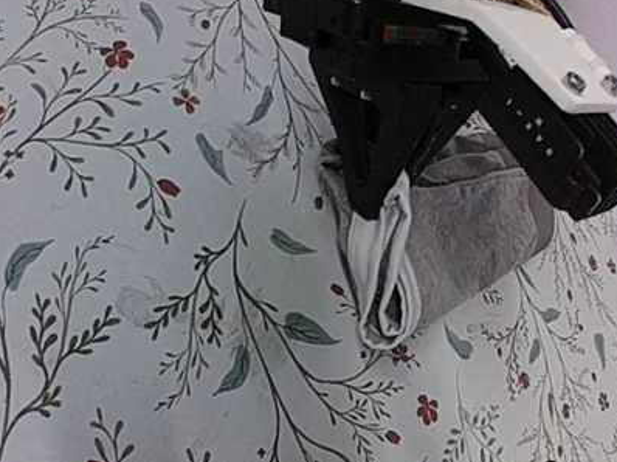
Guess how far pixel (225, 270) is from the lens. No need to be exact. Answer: About 10 in
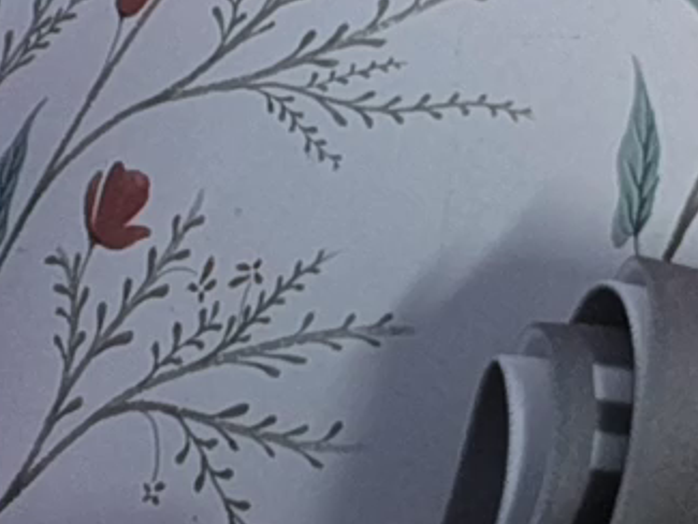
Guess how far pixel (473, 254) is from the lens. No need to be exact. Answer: About 4 in
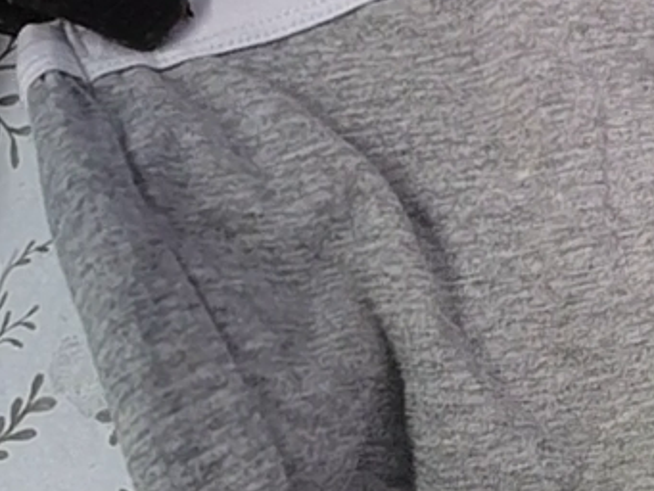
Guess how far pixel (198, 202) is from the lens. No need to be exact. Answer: About 5 in
